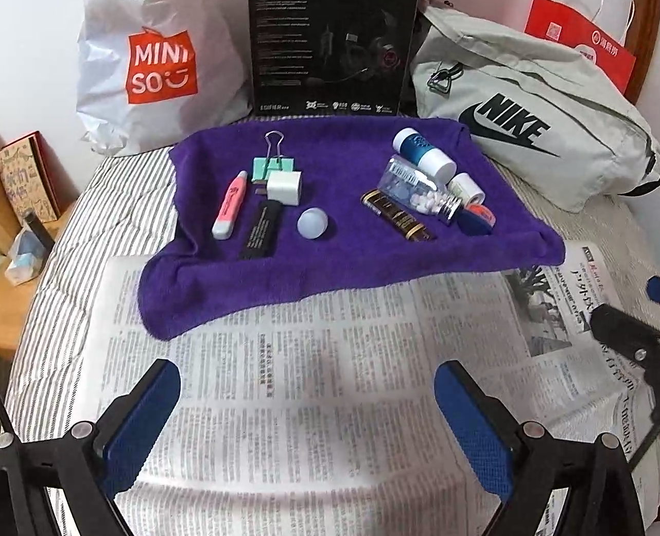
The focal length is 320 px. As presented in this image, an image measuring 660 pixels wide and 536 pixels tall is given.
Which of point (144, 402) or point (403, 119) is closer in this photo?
point (144, 402)

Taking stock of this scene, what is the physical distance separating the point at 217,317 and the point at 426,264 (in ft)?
0.56

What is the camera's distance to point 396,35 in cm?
32.6

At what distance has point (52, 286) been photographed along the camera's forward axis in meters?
0.23

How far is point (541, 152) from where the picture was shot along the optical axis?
0.32 m

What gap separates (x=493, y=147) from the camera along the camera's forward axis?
1.209 feet

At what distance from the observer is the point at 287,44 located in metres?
0.33

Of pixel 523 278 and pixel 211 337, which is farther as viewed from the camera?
pixel 523 278

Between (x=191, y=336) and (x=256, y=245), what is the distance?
89mm

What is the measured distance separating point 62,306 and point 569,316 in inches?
19.46

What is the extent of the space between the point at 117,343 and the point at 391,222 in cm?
25.8

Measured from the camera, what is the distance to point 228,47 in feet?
0.98

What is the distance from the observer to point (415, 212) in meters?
0.31

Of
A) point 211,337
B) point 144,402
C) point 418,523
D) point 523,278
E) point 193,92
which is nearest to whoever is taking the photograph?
point 144,402

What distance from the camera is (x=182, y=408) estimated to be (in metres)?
0.18

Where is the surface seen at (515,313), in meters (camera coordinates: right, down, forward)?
(0.168, 0.039, 0.248)

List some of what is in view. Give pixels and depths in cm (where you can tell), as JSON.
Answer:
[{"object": "black stick", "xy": [261, 230], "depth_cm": 26.2}, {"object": "white Miniso bag", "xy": [153, 50], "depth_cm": 24.0}, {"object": "black headset box", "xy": [331, 40], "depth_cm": 32.9}, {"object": "white charger cube", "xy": [284, 188], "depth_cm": 27.9}, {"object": "pink highlighter", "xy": [230, 204], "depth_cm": 27.9}, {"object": "purple towel", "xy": [354, 251]}]

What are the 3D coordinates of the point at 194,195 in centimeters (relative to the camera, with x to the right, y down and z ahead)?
(-12.4, -6.8, 26.8)
